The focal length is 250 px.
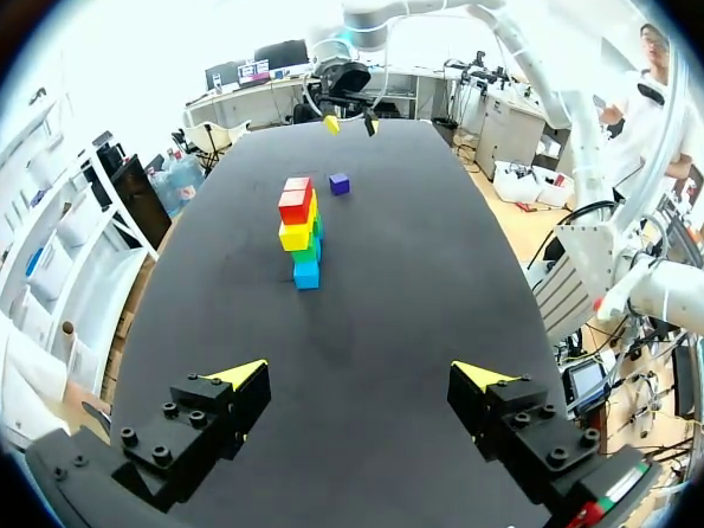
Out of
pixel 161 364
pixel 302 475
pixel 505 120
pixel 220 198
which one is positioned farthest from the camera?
pixel 505 120

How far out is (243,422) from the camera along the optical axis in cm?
7.1

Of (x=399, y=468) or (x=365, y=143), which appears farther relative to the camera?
(x=365, y=143)

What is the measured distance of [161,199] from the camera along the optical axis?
1584 millimetres

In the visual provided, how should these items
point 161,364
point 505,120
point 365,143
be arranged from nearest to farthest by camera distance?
point 161,364 → point 365,143 → point 505,120

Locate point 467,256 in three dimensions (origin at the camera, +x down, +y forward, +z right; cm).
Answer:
(-1.4, 37.6, 18.8)

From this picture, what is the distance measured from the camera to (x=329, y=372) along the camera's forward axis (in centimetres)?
27.6

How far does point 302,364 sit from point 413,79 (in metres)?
3.014

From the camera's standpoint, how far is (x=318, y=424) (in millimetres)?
236

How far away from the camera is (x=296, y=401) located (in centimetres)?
25.3

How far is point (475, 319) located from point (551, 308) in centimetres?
46.8

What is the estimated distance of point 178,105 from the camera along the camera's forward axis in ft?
6.144

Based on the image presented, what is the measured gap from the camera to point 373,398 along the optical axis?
0.253m

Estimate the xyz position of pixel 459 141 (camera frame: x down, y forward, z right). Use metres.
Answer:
(-1.353, 2.310, 1.163)

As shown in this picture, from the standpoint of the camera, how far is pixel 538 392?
58mm

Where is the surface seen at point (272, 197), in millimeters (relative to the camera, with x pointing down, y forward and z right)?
(-142, 495, -167)

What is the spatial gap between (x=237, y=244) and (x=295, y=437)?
330mm

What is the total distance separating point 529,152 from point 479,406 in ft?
7.720

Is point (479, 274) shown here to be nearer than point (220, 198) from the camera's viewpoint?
Yes

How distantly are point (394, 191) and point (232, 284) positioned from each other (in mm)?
352

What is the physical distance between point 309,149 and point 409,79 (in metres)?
2.597

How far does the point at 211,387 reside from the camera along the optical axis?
2.58 inches

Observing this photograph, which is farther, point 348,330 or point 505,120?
point 505,120
